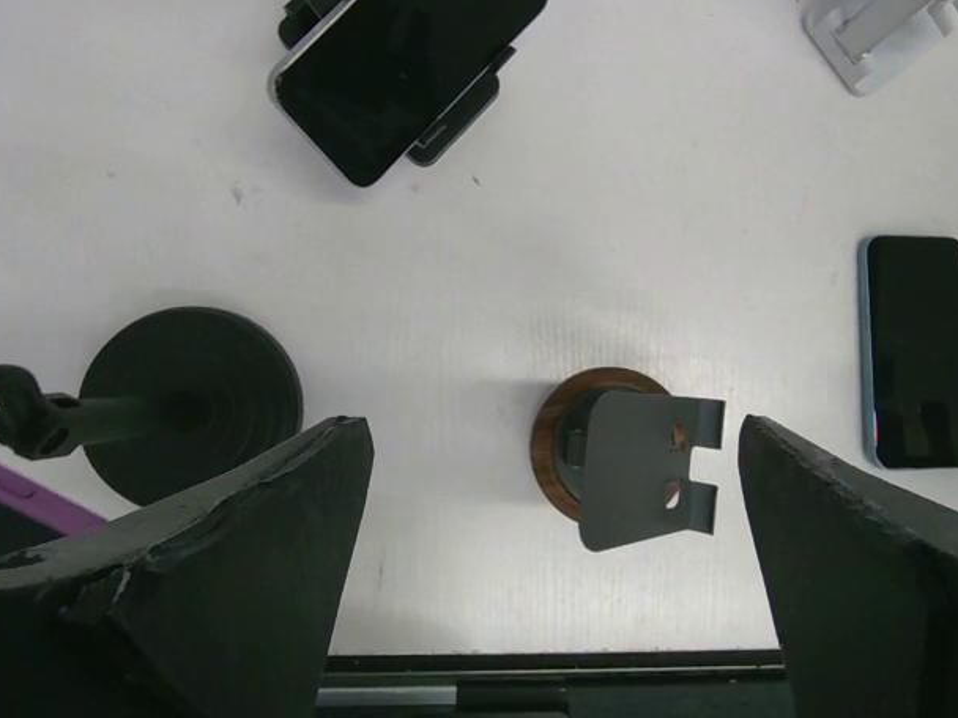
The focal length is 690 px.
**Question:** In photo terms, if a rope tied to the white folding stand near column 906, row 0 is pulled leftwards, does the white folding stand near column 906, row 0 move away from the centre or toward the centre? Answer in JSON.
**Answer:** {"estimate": "toward the centre"}

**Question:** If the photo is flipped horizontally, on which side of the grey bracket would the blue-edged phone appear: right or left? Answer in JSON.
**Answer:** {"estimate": "left"}

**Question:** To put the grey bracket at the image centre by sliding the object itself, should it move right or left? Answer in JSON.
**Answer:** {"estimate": "left"}

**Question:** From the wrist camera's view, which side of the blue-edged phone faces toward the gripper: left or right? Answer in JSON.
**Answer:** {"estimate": "left"}

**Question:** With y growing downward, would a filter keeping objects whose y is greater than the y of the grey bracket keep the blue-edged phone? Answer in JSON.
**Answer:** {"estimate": "no"}

